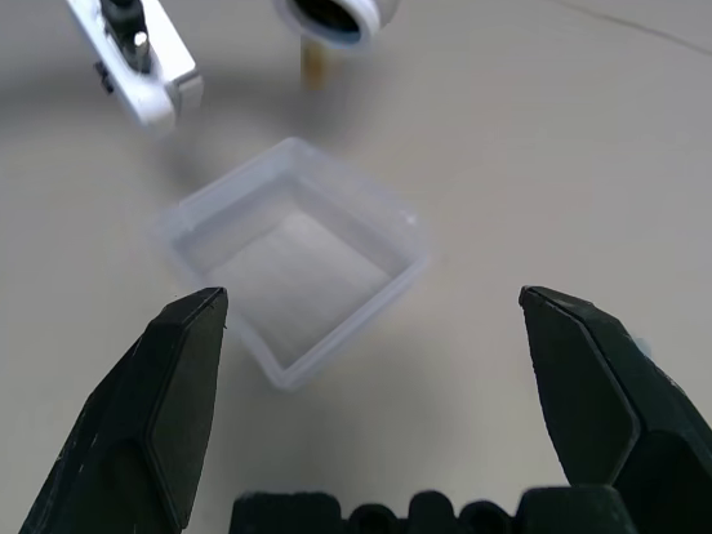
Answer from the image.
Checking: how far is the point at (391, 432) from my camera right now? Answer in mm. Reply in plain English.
Somewhere near 239 millimeters.
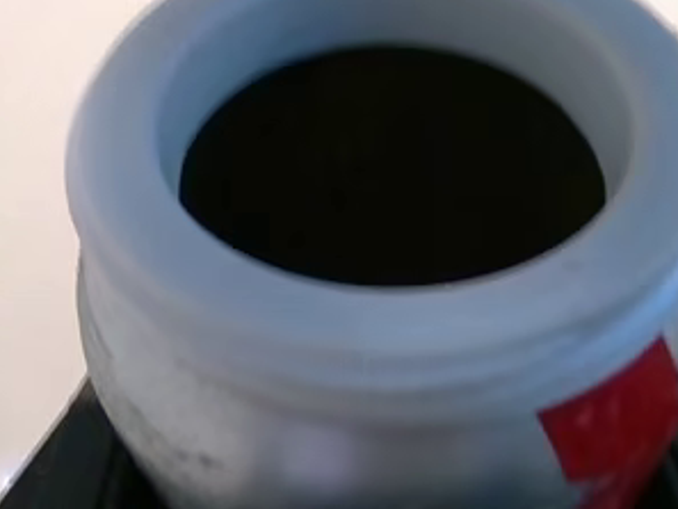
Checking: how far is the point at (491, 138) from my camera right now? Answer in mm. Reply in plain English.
Somewhere near 93 millimeters.
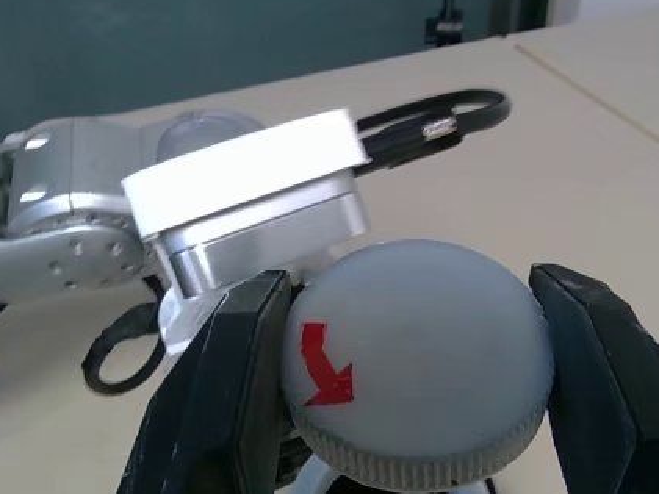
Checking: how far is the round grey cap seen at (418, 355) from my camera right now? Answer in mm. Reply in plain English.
Somewhere near 105 millimeters.
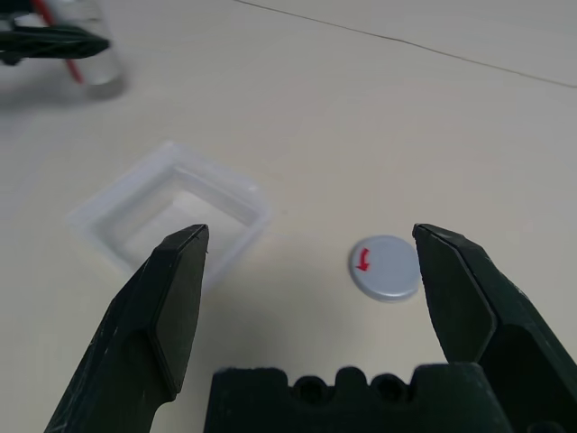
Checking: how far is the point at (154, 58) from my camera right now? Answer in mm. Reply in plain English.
Somewhere near 535 millimeters.
